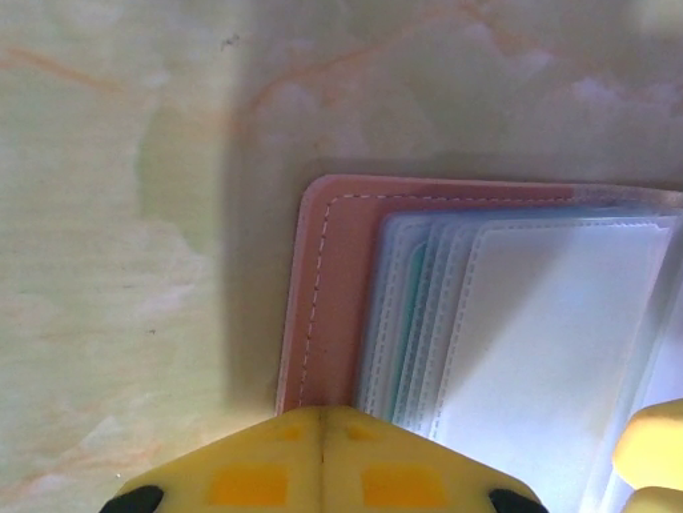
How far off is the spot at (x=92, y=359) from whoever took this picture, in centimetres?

From the viewpoint of this photo, the spot at (x=92, y=359) is 7.3 centimetres away.

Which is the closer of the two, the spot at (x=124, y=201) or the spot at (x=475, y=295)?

Measured from the camera, the closer of the spot at (x=124, y=201) and the spot at (x=475, y=295) is the spot at (x=124, y=201).

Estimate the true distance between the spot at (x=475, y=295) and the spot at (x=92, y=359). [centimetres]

A string stretched from the spot at (x=475, y=295) to the spot at (x=92, y=359) would measure 6.1 centimetres.

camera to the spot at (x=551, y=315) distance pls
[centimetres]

Measured from the camera, the spot at (x=551, y=315) is 10.1 centimetres away.

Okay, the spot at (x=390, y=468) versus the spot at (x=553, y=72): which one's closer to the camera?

Of the spot at (x=390, y=468) and the spot at (x=553, y=72), the one in front from the camera's view is the spot at (x=390, y=468).

